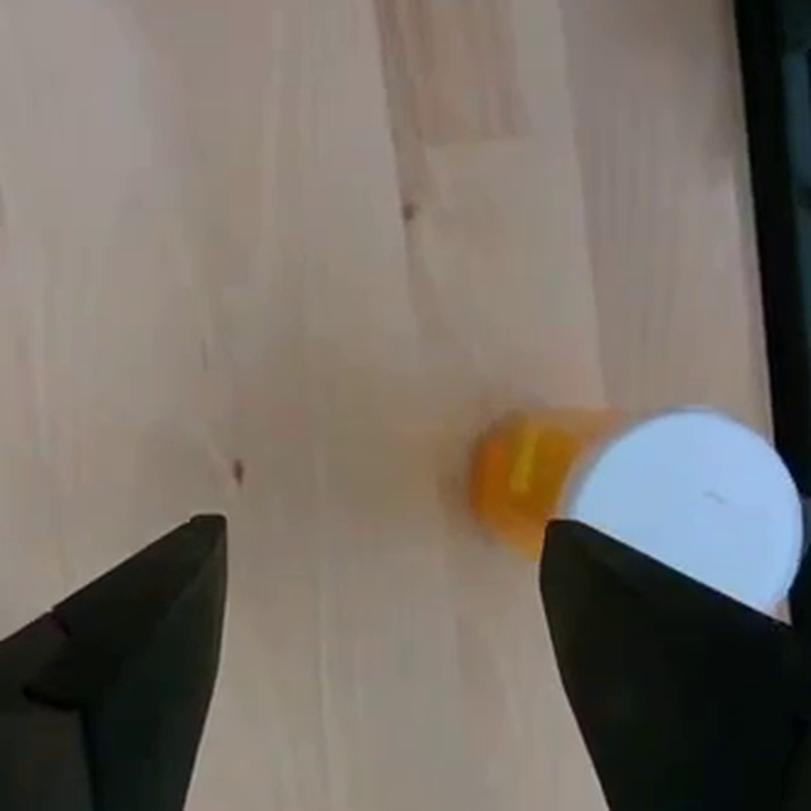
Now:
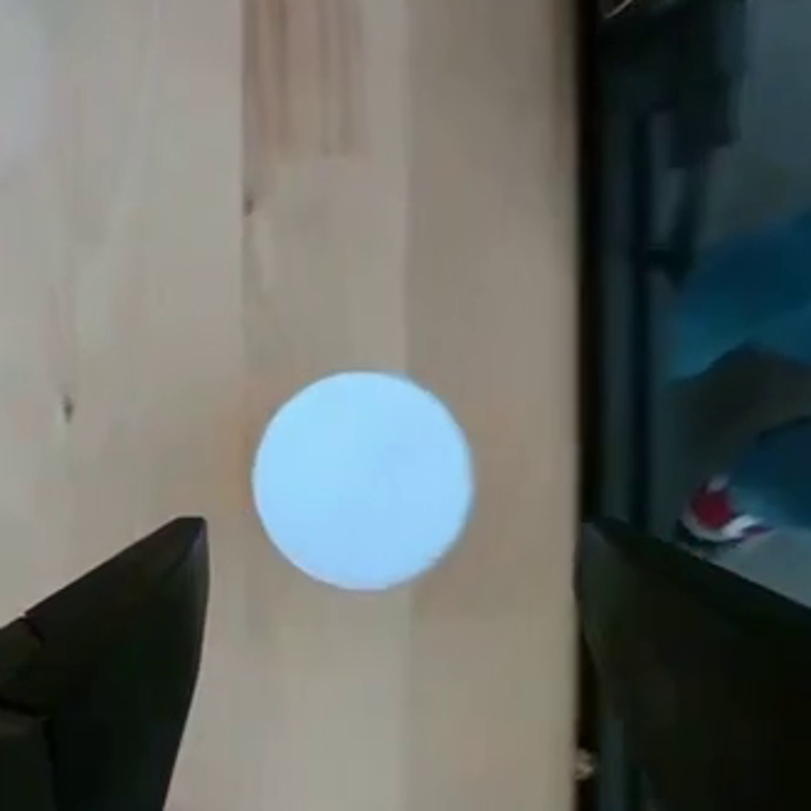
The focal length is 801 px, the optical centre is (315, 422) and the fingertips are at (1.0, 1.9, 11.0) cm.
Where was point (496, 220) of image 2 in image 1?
[675, 188]
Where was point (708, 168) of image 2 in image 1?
out of view
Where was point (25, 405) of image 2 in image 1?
[188, 479]
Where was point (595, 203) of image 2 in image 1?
[774, 154]
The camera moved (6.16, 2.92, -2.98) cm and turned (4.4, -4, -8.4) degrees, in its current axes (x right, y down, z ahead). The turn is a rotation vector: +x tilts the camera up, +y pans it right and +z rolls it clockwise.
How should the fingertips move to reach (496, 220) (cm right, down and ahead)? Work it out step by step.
In image 1: (675, 188)
Lens distortion: small
Without the rotation = (675, 188) rotated by (-4.4, 4, 8.4) degrees = (764, 306)
Disparity in x = 764 - 496 = 268 px
Pixels from centre = 764 - 315 = 449 px
Depth = (focal length × move right - pixels from centre × move ahead) / disparity = (801 × 6.16 - 449 × (-2.98)) / 268 = (4934.16 - (-1338.02)) / 268 = 6272.18 / 268 = 23.4 cm
Right of the camera = (x - centre x) × depth / focal length = (496 - 315) × 23.4 / 801 = 5.3 cm
Down from the camera = (y - centre y) × depth / focal length = (220 - 422) × 23.4 / 801 = -5.9 cm
From the fingertips = (right, down, depth) - fingertips = (5.3, -5.9, 23.4) - (1.0, 1.9, 11.0) = (4.3, -7.8, 12.4) cm
Between the fingers? no
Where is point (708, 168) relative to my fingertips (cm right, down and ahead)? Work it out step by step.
In image 1: out of view, so can't triangulate
Estimated depth ≈ 20.3 cm
Right of the camera ≈ 10.1 cm
Down from the camera ≈ -6.5 cm
From the fingertips = (right, down, depth) - fingertips = (10.1, -6.5, 20.3) - (1.0, 1.9, 11.0) = (9.1, -8.4, 9.3) cm
Between the fingers? no
